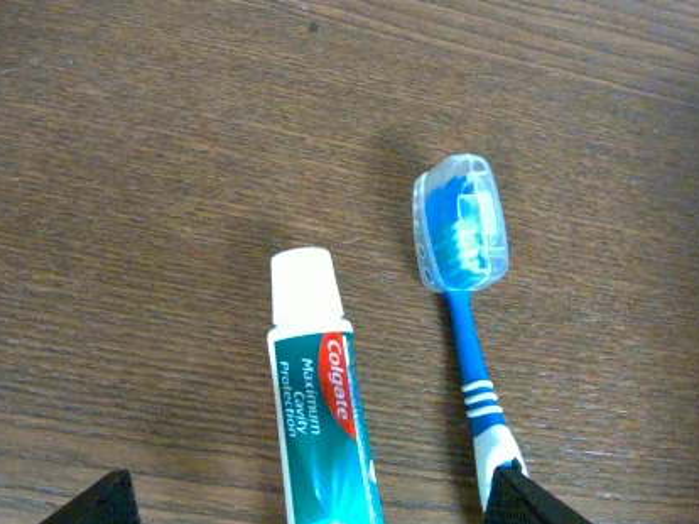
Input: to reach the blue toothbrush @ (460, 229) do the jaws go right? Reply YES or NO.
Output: YES.
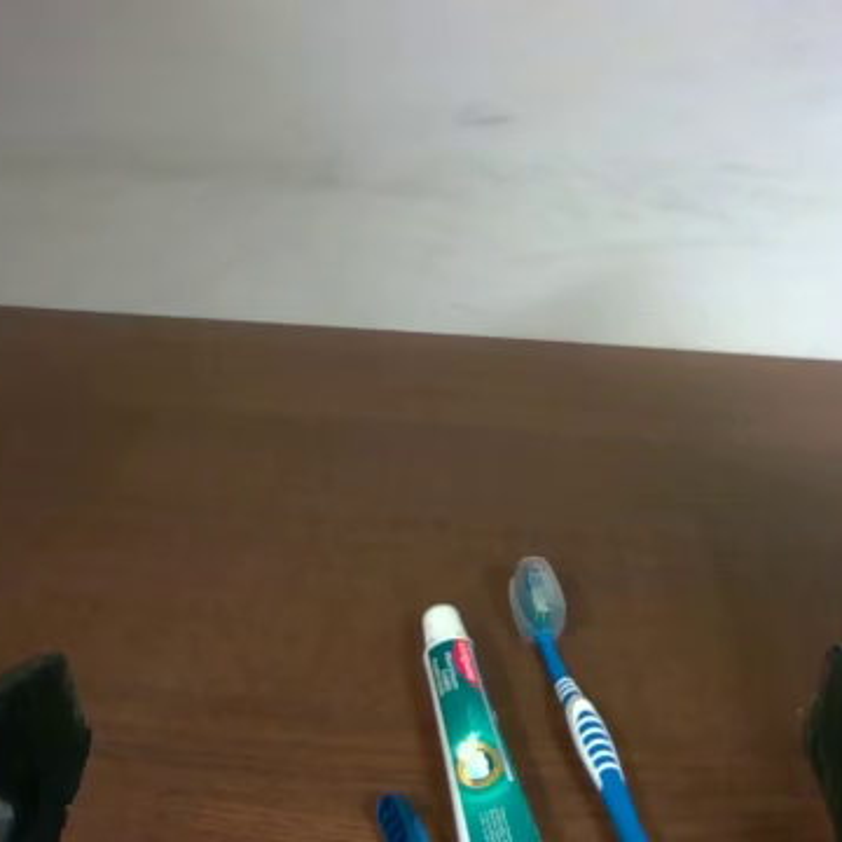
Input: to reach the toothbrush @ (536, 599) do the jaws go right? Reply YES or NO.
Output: YES.
